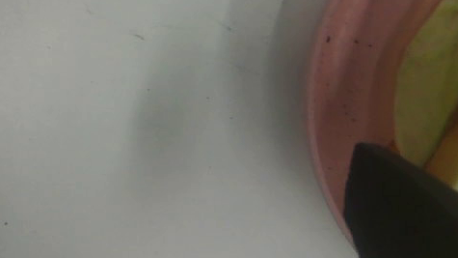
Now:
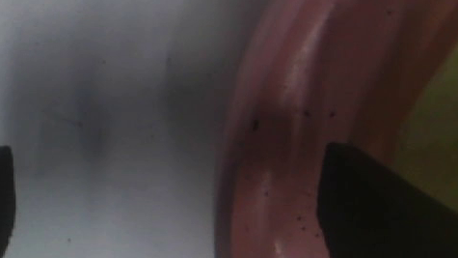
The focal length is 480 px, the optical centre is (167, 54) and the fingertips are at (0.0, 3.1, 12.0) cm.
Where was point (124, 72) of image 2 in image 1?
[259, 2]
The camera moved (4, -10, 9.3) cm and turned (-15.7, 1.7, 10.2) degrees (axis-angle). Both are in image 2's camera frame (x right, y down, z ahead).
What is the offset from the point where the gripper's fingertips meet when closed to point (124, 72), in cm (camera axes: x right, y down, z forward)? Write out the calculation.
Match in image 1: (259, 2)
Lens distortion: small
With the camera's turn undone = (259, 2) rotated by (15.7, -1.7, -10.2) degrees = (227, -153)
Shift in y = -153 - 72 = -225 px
Pixels from centre = -153 - 54 = -207 px
Depth = (focal length · move down - pixels from centre · move ahead) / shift = (480 · (-10) - (-207) · 9.3) / (-225) = (-4800 - (-1925.1)) / (-225) = -2874.9 / (-225) = 12.8 cm
Right of the camera = (x - centre x) · depth / focal length = (124 - 167) · 12.8 / 480 = -1.1 cm
Down from the camera = (y - centre y) · depth / focal length = (72 - 54) · 12.8 / 480 = 0.5 cm
From the fingertips = (right, down, depth) - fingertips = (-1.1, 0.5, 12.8) - (0.0, 3.1, 12.0) = (-1.1, -2.6, 0.8) cm
If I closed now, would that point be between the fingertips? no
